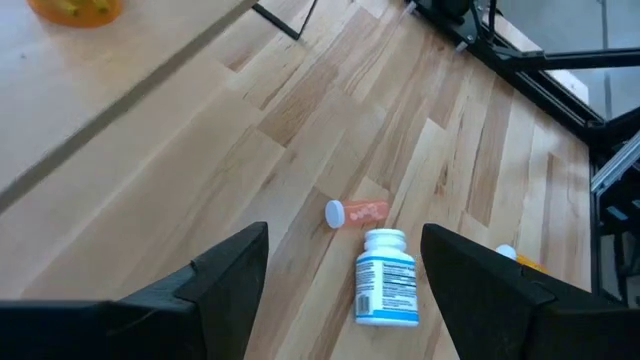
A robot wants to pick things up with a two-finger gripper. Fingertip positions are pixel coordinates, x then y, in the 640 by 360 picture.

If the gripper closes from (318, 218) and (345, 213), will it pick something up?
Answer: Yes

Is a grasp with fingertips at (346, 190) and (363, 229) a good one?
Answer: No

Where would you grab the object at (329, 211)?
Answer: [[307, 221], [355, 211]]

